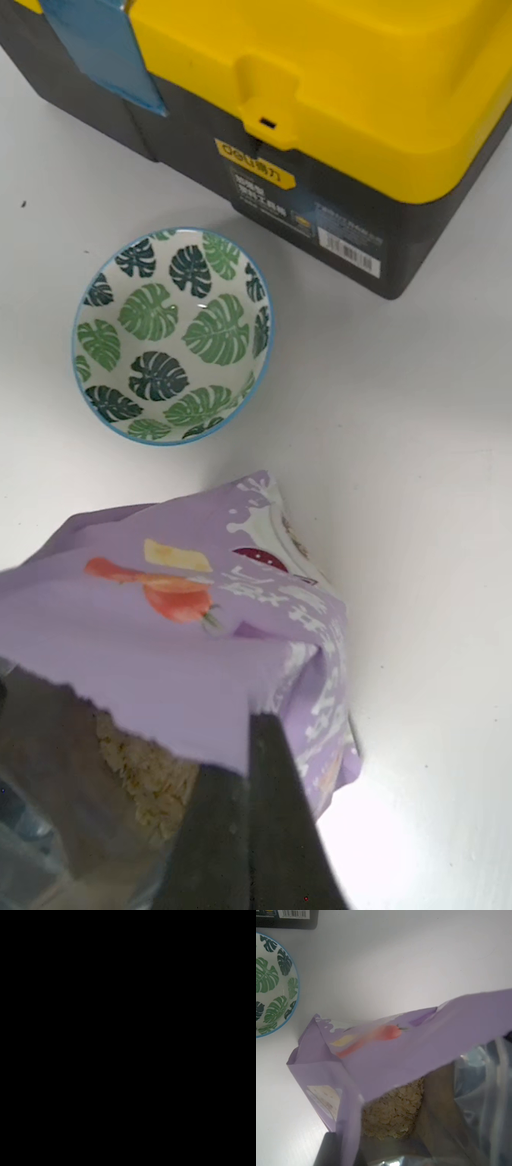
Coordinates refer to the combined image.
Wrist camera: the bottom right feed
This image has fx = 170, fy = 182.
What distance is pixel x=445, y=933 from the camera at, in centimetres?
The depth is 36.2 cm.
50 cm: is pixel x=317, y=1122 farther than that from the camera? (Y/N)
N
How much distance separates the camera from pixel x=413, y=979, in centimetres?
I'd estimate 32.9 cm.
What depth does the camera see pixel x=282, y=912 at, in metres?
Maybe 0.207 m.
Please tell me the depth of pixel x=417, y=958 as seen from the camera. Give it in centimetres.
33.5 cm, roughly.
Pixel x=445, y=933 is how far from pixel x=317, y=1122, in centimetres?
38.4 cm
